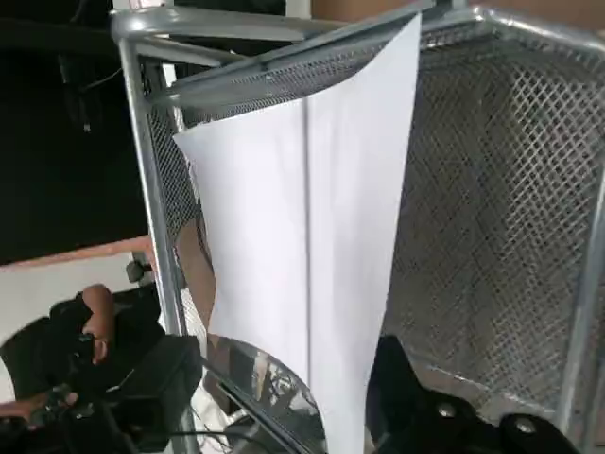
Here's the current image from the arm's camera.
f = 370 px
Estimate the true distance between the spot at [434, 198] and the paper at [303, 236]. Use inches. 5.6
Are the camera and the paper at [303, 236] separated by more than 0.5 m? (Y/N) N
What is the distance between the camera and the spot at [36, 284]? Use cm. 220.2
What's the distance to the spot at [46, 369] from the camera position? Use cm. 135.0
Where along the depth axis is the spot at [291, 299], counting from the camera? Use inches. 11.5
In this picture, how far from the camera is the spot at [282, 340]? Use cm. 31.7
